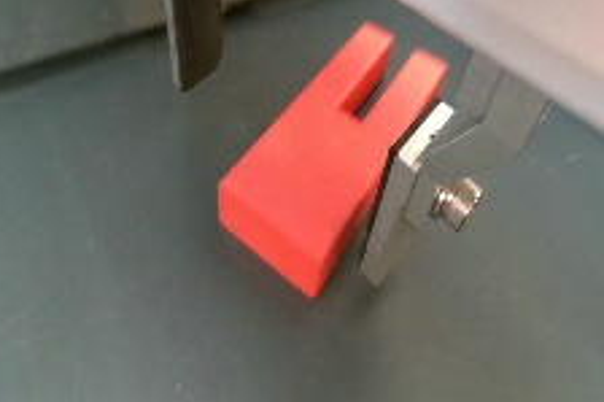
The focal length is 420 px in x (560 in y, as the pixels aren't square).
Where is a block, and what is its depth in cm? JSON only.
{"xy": [300, 195], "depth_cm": 13.4}
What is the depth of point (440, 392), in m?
0.120
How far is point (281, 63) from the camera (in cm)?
19.8
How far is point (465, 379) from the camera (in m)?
0.123
